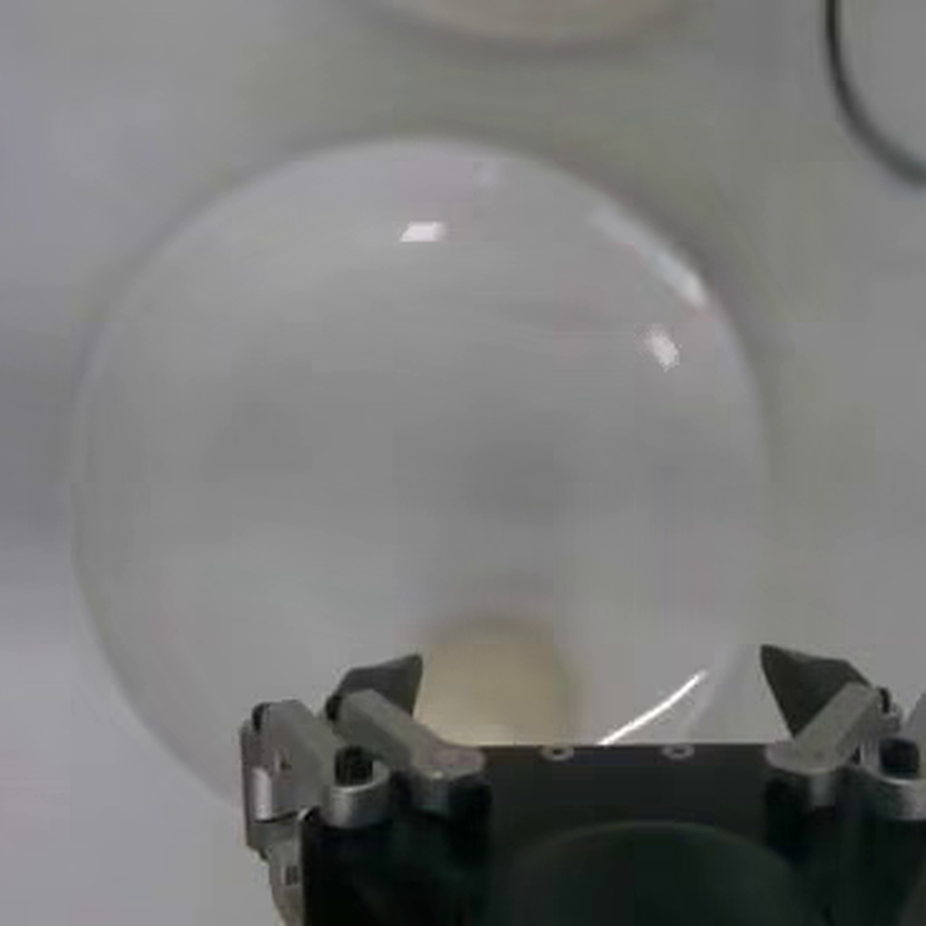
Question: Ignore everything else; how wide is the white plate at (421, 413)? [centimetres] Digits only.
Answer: 30.7

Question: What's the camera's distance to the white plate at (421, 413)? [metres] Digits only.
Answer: 0.385

